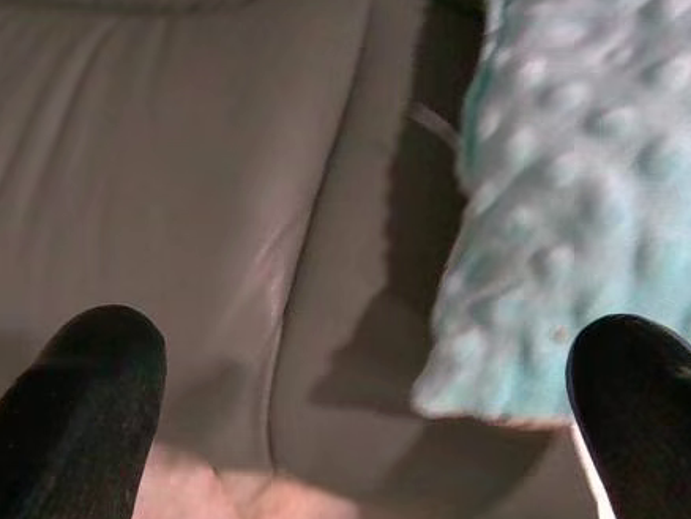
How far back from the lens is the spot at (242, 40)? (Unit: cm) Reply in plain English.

The camera is separated from the spot at (242, 40) by 31.8 centimeters.

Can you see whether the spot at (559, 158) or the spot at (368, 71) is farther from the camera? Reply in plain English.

Ranking the spot at (559, 158) and the spot at (368, 71) by depth, the farther comes out as the spot at (368, 71).

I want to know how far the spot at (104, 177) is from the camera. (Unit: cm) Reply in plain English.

The estimated depth of the spot at (104, 177) from the camera is 29.4 centimeters.

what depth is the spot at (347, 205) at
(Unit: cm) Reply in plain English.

Seen from the camera, the spot at (347, 205) lies at a depth of 29.1 centimeters.

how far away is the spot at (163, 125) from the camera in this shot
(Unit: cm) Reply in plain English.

Seen from the camera, the spot at (163, 125) lies at a depth of 30.1 centimeters.

